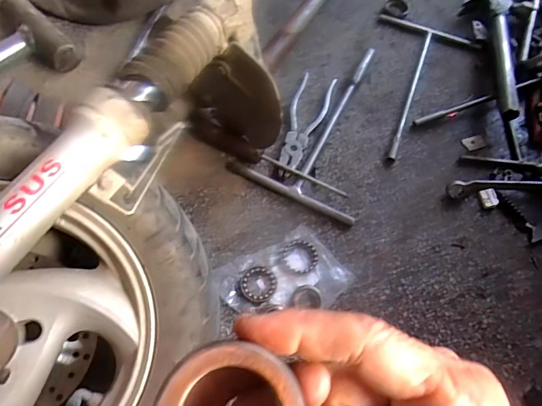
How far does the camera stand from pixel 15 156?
0.368 meters

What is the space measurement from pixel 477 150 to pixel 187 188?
42.5 cm

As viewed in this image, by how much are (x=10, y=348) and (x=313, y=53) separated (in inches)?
22.15

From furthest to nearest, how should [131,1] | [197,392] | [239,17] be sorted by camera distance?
[131,1], [239,17], [197,392]

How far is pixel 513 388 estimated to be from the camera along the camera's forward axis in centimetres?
47.0

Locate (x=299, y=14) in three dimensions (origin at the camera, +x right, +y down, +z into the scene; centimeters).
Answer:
(4.0, -27.0, 58.8)

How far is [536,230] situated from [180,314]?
47.7 cm

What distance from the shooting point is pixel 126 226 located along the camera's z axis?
1.292 ft

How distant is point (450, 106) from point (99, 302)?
22.04 inches

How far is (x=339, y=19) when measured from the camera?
0.701 metres

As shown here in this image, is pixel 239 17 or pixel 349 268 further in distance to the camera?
pixel 349 268

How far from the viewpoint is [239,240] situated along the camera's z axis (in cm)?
53.0

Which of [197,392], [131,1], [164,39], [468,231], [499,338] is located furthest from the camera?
[131,1]

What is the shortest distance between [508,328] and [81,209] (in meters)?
0.503

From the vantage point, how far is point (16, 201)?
0.985ft

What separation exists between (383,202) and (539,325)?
243mm

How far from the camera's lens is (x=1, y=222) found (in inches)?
11.57

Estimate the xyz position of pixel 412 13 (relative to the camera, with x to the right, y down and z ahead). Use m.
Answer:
(0.248, -0.334, 0.715)

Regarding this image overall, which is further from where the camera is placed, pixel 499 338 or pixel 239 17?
pixel 499 338

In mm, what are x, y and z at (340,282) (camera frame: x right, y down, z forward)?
(87, 100, 511)

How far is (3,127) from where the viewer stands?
36.5 cm

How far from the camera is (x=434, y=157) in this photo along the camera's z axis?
1.956ft

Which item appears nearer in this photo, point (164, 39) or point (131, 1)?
point (164, 39)
